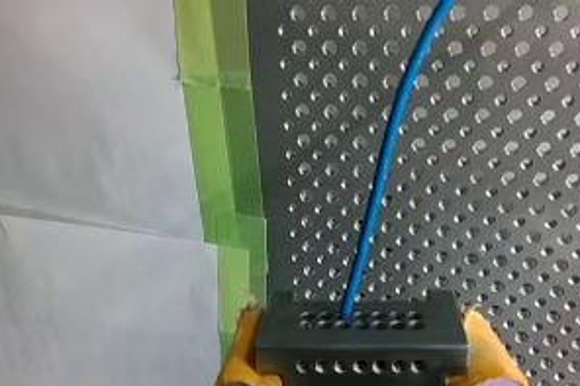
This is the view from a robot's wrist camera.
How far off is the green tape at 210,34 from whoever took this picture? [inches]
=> 15.4 in
